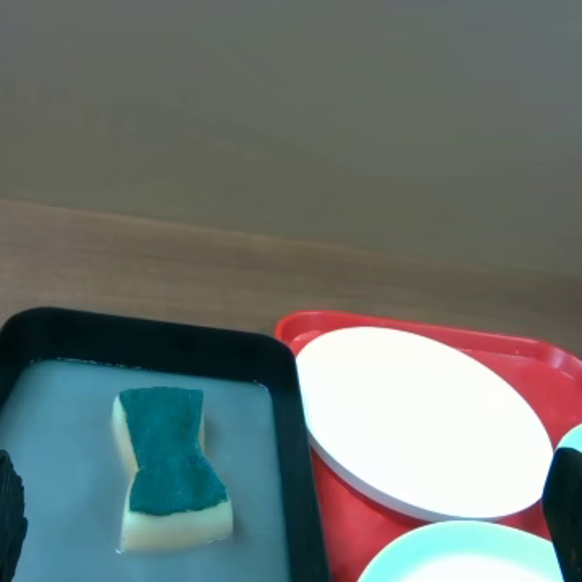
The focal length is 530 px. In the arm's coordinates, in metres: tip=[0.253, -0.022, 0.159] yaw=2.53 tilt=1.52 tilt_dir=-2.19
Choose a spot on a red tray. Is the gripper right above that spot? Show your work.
Red tray: at (568, 395)
Going straight down, the gripper lands: below the image
Error right in the image ≈ 0.292 m
Error up in the image ≈ 0.292 m
Image right, in the arm's axes = (cos(yaw), sin(yaw)) = (cos(2.53), sin(2.53)) = (-0.819, 0.574)
Image up, in the arm's axes = (-sin(yaw), cos(yaw)) = (-0.574, -0.819)
Move = error right × image right + error up × image up = 0.292 × (-0.819, 0.574) + 0.292 × (-0.574, -0.819) = (-0.407, -0.072) m
Target = tip + move = (0.253, -0.022) + (-0.407, -0.072) = (-0.154, -0.094) m
Distance to move = √((-0.407)² + (-0.072)²) = 0.413 m
Lined up (within 0.02 m)? 0.413 ≥ 0.02, so no
